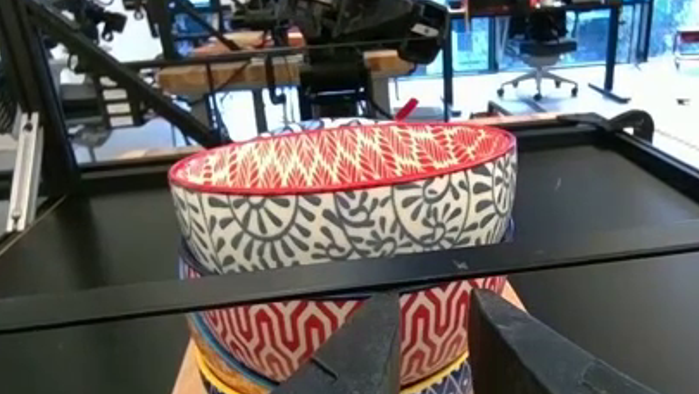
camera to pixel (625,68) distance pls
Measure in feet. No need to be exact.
17 ft.
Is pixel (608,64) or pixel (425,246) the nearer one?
Pixel (425,246).
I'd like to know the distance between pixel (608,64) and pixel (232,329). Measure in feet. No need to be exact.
18 ft.
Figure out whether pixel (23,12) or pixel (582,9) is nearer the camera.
Pixel (23,12).
